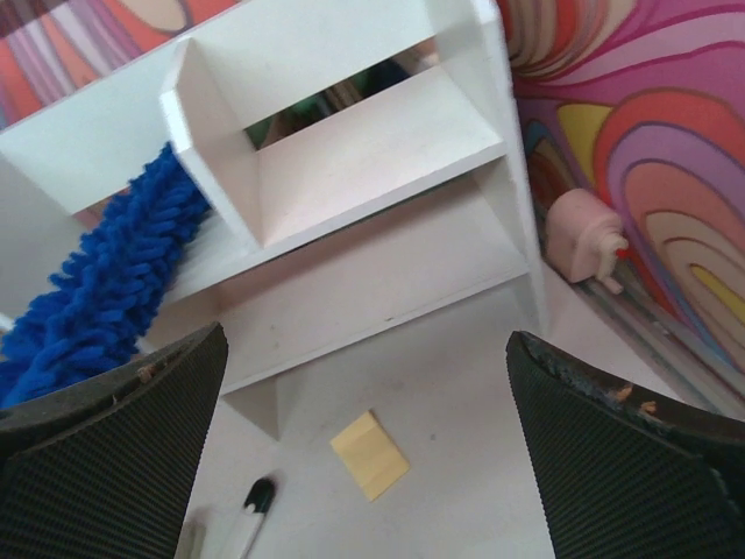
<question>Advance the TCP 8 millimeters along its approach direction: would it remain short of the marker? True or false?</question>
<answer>True.</answer>
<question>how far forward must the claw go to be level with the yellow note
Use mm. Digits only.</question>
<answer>89</answer>
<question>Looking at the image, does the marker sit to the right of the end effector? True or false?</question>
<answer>False.</answer>
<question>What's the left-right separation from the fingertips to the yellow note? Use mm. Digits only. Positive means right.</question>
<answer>-5</answer>
